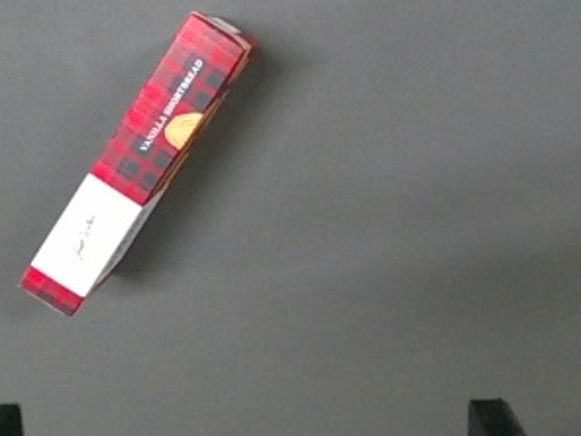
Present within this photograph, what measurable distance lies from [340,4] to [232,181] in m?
0.147

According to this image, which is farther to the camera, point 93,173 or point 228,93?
point 228,93

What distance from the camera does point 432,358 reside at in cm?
58.0

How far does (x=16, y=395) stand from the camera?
62.0 cm

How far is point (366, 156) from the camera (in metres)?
0.544

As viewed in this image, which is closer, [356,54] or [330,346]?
[356,54]

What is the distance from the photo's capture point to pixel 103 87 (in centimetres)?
53.5

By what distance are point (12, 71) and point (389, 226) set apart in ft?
0.957

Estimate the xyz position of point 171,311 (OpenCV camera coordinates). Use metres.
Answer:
(-0.088, 0.069, 0.575)

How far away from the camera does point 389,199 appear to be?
55.1 centimetres

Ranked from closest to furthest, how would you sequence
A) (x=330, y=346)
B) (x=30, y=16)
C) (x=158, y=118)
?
(x=158, y=118), (x=30, y=16), (x=330, y=346)

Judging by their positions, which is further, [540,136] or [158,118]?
[540,136]

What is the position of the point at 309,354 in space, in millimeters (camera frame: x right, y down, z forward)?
(14, 102, 581)

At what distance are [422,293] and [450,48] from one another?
0.591ft

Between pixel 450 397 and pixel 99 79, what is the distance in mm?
358

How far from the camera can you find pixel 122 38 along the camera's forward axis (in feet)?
1.729

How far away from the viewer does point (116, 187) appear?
0.462 m

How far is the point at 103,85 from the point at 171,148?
4.40 inches

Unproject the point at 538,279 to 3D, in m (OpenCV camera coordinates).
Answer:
(0.182, 0.045, 0.562)

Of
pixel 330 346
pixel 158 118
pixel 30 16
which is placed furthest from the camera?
pixel 330 346

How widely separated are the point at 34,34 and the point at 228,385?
0.967 feet

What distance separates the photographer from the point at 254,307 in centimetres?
57.3

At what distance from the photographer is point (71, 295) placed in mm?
480
